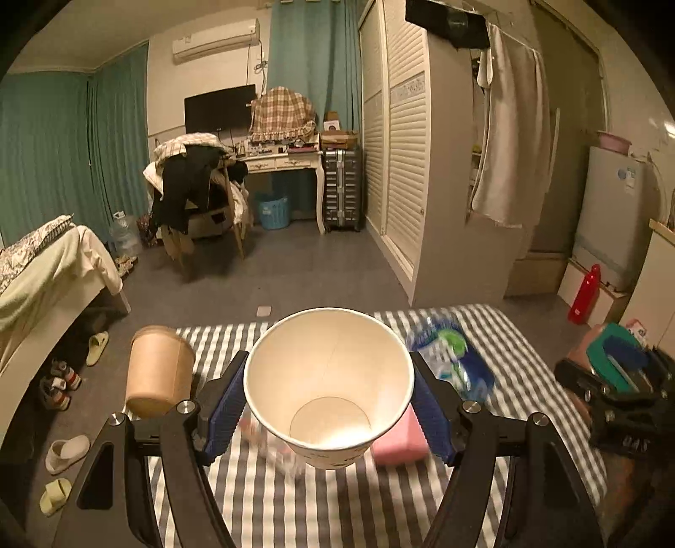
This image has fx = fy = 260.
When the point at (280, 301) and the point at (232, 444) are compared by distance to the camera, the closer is the point at (232, 444).
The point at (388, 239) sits 171.8 cm from the camera.
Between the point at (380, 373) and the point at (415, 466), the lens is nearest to the point at (380, 373).
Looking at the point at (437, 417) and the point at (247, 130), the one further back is the point at (247, 130).
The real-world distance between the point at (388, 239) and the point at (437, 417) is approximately 173.2 cm.
